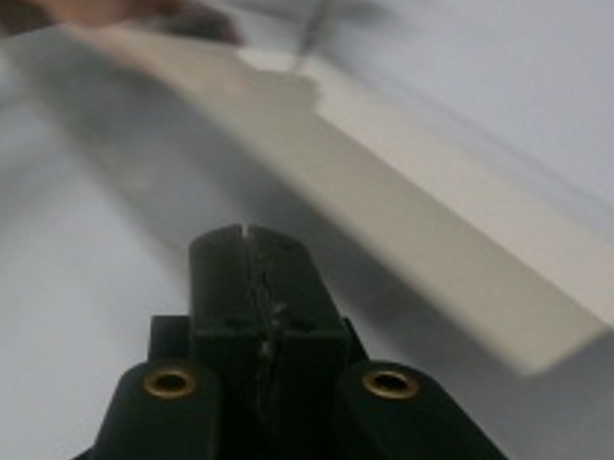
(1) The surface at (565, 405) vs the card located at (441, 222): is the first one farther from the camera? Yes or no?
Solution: No.
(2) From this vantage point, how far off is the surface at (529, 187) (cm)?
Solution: 32.6 cm.
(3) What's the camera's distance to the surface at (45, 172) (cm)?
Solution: 32.6 cm.
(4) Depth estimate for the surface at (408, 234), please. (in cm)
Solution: 30.3 cm.
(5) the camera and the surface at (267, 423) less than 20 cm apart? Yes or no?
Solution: Yes.
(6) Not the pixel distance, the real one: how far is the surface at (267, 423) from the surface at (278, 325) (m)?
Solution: 0.013 m.
